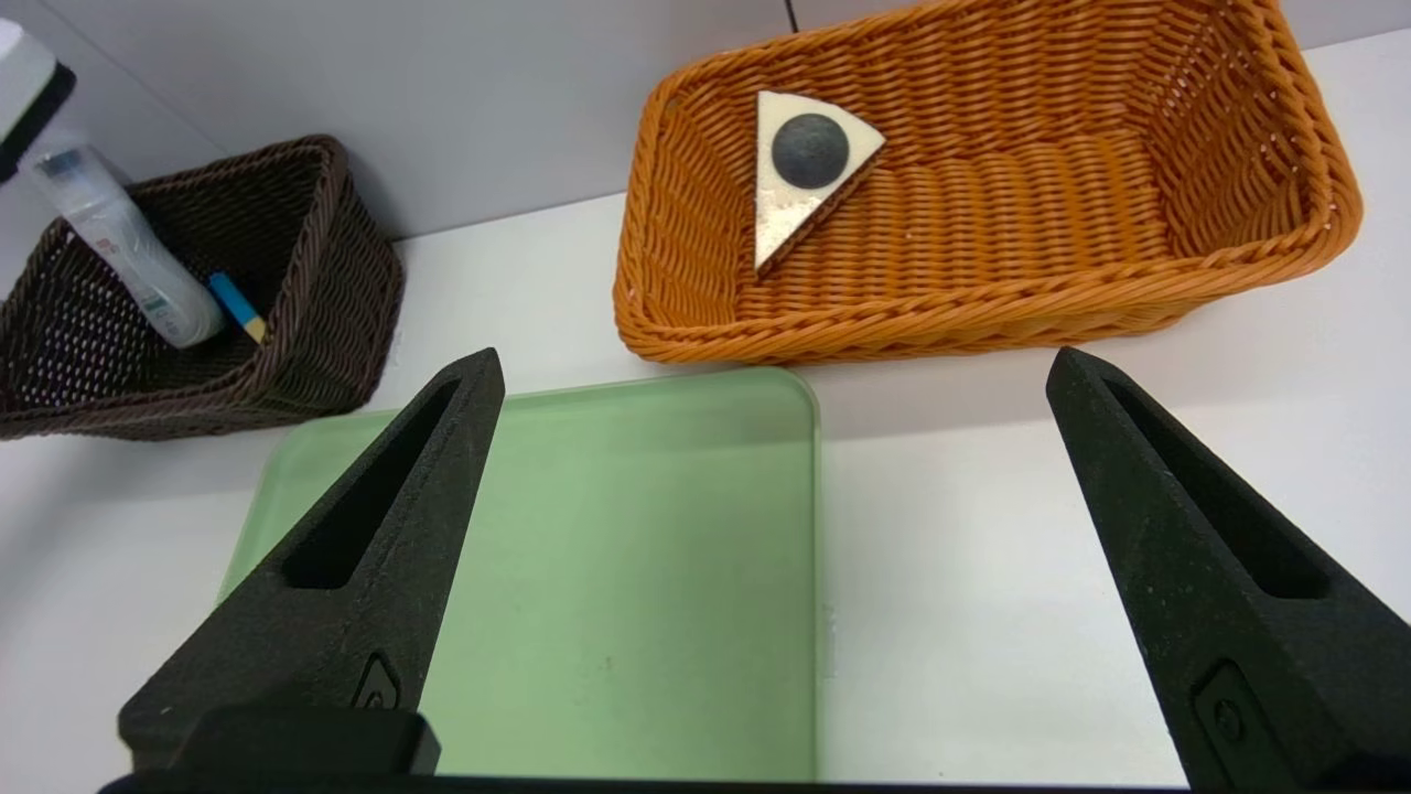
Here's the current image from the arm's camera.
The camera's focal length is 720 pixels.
The true width of the small bottle seen at (71,174) is 37 mm.
Comparing how far the cake slice seen at (820,145) and the small bottle seen at (71,174) are from the camera, the nearer is the cake slice.
